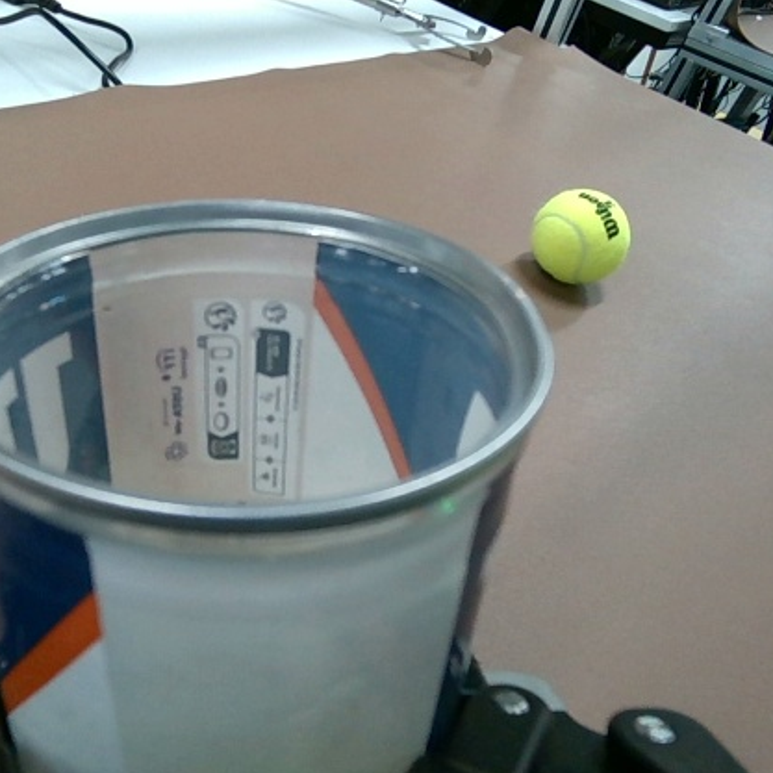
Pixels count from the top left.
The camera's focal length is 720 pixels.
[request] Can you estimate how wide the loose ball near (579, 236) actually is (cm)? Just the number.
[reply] 6.7
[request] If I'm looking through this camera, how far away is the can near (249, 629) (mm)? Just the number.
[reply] 86
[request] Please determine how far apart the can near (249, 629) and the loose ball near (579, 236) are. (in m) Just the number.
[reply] 0.474
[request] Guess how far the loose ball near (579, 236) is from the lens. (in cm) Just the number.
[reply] 49.4
